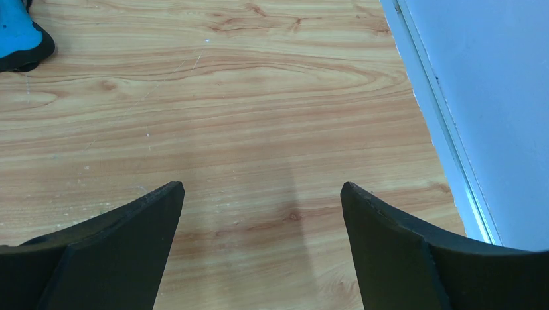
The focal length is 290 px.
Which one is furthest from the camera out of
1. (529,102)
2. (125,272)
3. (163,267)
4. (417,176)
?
(529,102)

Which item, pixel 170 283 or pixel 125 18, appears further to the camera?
pixel 125 18

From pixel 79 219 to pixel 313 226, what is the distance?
0.148 metres

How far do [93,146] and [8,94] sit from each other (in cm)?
6.2

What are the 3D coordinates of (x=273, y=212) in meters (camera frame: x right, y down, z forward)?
(-0.001, 0.040, 0.198)

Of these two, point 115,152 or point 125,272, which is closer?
point 125,272

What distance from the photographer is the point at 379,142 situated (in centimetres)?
24.0

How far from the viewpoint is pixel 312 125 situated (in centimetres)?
22.9

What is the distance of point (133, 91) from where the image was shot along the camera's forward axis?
0.656ft

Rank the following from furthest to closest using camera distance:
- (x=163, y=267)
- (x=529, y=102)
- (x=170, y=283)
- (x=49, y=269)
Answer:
(x=529, y=102)
(x=170, y=283)
(x=163, y=267)
(x=49, y=269)

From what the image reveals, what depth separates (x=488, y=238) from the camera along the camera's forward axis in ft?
0.984

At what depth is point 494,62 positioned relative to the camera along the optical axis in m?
0.294

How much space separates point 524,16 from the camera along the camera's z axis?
0.872 feet

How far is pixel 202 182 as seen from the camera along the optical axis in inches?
7.57

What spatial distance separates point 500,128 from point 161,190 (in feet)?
1.106

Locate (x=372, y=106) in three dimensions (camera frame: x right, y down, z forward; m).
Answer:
(0.086, -0.043, 0.251)

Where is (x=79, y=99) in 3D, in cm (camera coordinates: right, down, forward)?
(-13.1, -3.8, 18.9)

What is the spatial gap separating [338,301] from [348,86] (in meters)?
0.171

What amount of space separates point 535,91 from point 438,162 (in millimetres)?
122

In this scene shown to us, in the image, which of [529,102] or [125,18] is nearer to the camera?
[125,18]

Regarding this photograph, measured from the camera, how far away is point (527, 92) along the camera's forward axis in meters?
0.272

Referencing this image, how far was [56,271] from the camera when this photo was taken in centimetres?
6.4

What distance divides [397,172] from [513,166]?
15.5 centimetres
